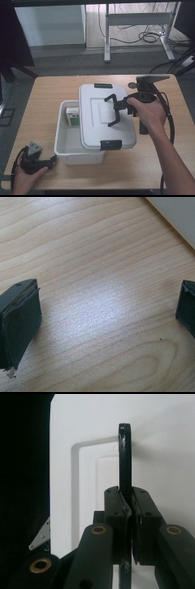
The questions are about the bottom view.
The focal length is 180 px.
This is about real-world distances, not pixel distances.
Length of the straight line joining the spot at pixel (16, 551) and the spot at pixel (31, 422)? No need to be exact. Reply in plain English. They're about 800 mm apart.
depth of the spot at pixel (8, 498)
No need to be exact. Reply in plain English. Close to 1090 mm.
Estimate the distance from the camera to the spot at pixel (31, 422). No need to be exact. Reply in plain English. Looks like 1107 mm.
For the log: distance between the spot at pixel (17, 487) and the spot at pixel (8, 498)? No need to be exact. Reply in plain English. That's roughly 84 mm.
